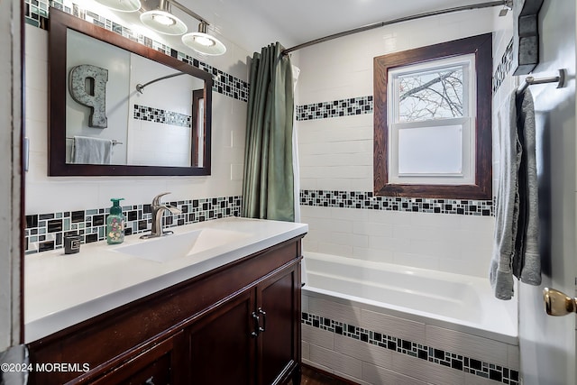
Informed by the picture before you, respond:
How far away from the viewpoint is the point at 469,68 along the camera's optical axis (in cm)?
214

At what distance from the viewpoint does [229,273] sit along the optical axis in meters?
1.12

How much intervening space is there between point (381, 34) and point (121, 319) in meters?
2.59

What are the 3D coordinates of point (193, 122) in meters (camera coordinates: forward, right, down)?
(1.71, -0.55, -0.41)

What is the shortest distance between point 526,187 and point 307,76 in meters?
2.19

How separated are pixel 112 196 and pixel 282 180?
1031mm

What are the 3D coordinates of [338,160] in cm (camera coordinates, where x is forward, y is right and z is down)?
(260, 44, -28)

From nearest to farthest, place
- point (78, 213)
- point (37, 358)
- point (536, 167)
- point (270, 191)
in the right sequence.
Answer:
point (37, 358)
point (536, 167)
point (78, 213)
point (270, 191)

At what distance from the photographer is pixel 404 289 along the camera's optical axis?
2262mm

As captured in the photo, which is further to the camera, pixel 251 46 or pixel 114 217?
pixel 251 46

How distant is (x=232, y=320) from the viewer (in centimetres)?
114

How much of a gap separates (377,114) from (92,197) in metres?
2.05

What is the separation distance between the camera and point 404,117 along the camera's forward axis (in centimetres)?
238

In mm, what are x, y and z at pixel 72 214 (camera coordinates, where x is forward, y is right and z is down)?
(1186, -872, 87)

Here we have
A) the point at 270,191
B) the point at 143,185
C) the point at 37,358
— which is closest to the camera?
the point at 37,358

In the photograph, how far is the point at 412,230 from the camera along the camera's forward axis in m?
2.32

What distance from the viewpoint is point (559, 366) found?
0.77m

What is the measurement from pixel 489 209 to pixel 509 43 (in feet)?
3.46

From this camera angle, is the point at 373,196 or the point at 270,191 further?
the point at 373,196

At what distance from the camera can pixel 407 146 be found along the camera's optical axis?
2.34 m

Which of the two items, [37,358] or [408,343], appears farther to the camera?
[408,343]

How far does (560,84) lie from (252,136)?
5.36ft

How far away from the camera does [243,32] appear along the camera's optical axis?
2123mm
